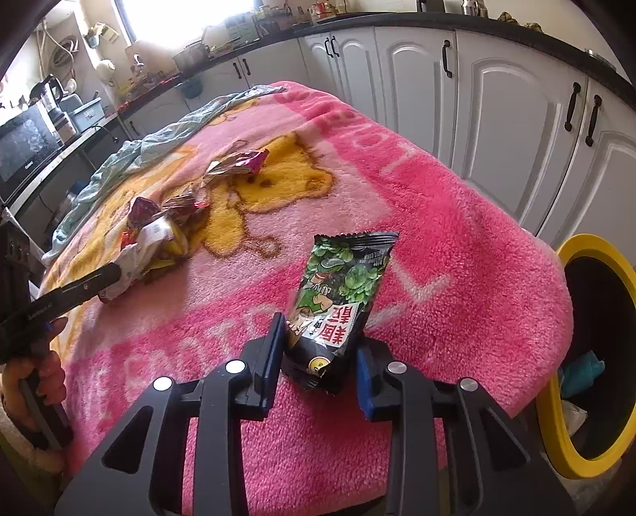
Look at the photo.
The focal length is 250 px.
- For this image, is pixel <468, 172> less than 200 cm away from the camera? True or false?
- true
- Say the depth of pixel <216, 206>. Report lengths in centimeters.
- 22.5 cm
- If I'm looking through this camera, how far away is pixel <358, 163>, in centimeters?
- 21.5 cm
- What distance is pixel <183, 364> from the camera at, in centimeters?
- 13.4 cm
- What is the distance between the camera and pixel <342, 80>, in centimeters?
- 106.9 cm
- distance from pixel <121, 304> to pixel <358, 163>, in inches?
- 10.6 in
